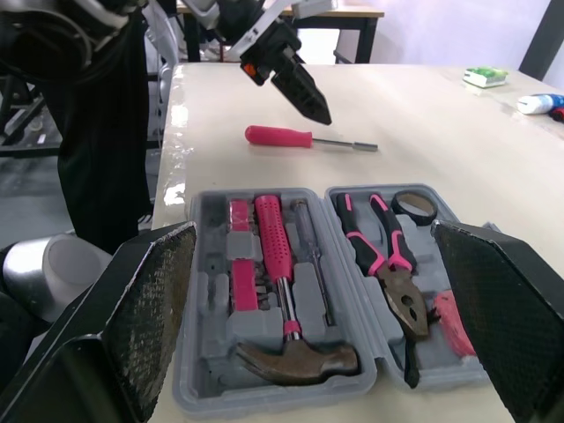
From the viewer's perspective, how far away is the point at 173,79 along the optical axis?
63.0cm

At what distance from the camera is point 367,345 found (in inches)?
8.74

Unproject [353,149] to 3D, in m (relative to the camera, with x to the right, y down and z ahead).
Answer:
(0.093, -0.080, 0.442)

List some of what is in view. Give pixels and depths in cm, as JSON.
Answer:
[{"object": "screwdriver", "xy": [291, 136], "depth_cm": 43.6}]

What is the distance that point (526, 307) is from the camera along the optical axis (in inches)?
2.48

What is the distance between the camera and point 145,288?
6.7 cm

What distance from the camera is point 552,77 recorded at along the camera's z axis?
77.9 centimetres

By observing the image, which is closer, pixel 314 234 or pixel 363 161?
pixel 314 234

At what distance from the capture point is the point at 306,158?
42.2 cm

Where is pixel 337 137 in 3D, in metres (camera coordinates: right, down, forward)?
(0.077, -0.100, 0.467)

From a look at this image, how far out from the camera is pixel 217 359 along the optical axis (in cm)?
21.6

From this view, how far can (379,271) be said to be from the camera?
26.8cm

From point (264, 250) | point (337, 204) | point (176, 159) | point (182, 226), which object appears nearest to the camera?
point (182, 226)

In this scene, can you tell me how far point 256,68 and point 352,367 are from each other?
29.4 cm

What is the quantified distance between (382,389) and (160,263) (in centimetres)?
19.2

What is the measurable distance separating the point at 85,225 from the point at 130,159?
0.710ft

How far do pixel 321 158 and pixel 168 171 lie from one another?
7.14 inches

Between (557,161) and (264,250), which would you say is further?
(557,161)
